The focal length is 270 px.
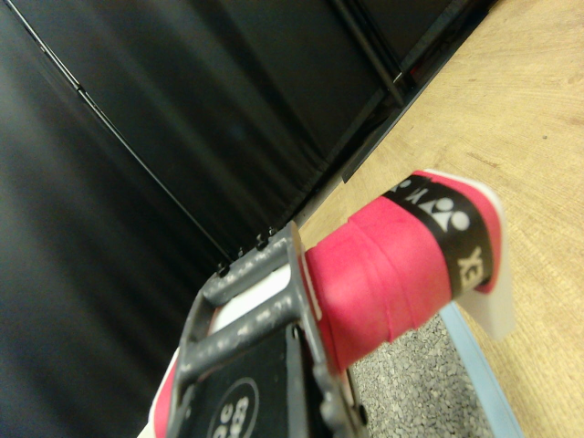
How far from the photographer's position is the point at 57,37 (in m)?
0.487

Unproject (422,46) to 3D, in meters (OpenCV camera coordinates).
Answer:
(0.295, -0.302, 0.527)

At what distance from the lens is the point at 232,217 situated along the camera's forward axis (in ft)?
2.165

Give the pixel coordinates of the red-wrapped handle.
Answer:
(393, 270)

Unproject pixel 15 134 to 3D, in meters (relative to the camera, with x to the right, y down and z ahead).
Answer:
(-0.498, -0.129, 0.524)

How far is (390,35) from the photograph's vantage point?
20.62 inches

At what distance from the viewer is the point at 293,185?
0.633 metres

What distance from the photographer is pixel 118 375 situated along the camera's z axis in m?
0.513

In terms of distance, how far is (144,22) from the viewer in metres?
0.495

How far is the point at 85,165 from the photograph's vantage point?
22.15 inches

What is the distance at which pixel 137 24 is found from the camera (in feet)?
1.622
